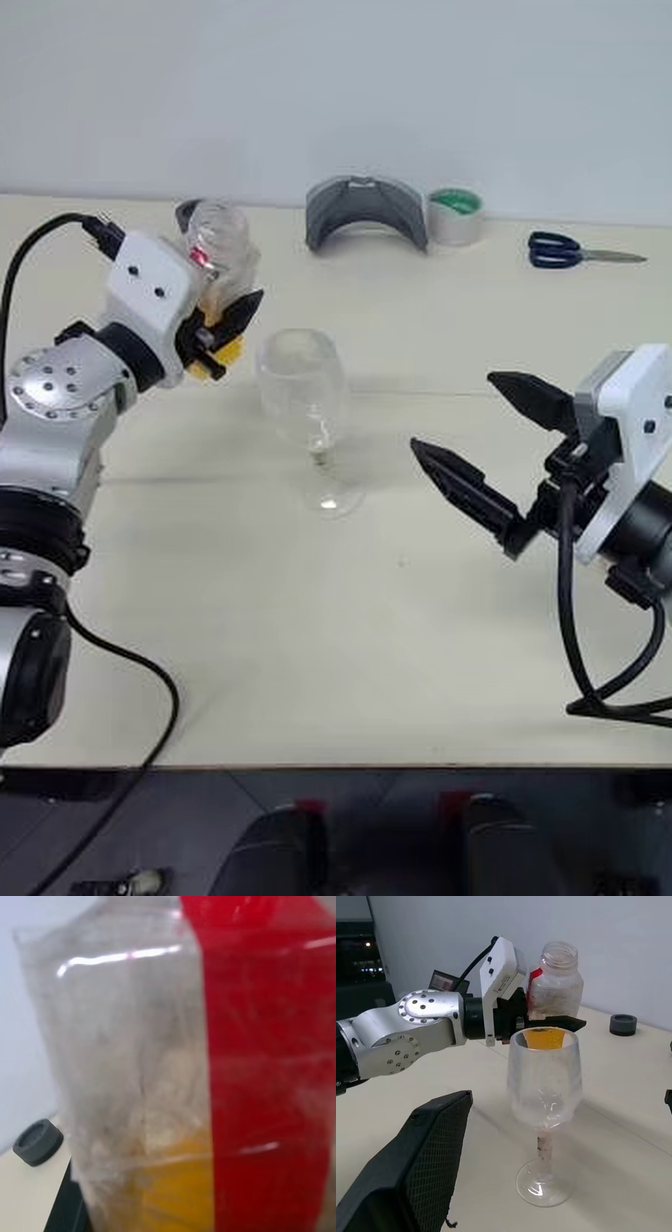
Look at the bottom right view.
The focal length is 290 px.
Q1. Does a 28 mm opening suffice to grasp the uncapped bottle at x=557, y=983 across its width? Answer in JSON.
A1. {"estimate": false}

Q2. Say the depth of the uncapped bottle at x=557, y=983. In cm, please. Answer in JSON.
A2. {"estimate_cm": 29.4}

